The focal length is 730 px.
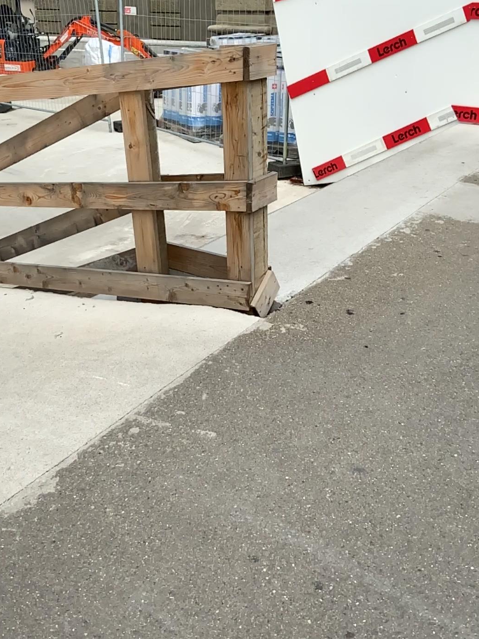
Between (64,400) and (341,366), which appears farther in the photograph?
(341,366)

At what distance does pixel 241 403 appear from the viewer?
2547mm

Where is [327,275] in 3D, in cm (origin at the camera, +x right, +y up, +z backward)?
(42, 21, -354)

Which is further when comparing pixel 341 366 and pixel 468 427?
pixel 341 366

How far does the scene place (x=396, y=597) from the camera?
1809mm

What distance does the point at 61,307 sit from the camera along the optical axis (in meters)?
3.53

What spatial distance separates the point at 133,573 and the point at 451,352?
5.24ft

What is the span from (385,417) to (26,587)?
1.26 metres

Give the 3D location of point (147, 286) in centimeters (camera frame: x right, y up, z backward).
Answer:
(-43, 15, -340)

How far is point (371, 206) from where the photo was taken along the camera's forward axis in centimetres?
455

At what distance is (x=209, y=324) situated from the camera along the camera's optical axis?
3.11 meters

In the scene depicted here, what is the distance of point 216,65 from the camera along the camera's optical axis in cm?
283

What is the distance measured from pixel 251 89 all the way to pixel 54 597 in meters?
1.95

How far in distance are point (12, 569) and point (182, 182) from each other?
177 cm

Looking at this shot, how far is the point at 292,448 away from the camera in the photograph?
7.65 feet

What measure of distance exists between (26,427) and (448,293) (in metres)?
1.99

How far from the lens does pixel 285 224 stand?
13.9ft

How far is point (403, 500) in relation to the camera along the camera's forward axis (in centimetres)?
212

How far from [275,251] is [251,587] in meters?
2.23

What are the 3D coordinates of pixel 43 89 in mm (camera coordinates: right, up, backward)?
(-909, 1068, -3342)
